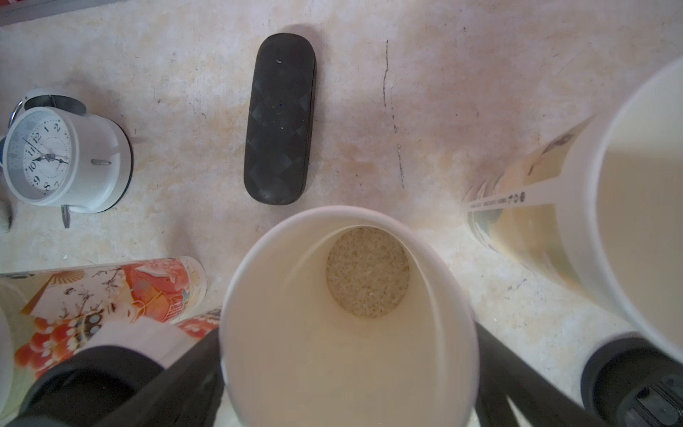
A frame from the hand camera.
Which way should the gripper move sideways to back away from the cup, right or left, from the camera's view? left
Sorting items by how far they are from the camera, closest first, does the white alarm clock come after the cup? yes
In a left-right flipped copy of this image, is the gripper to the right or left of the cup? right
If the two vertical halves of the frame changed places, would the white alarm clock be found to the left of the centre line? no
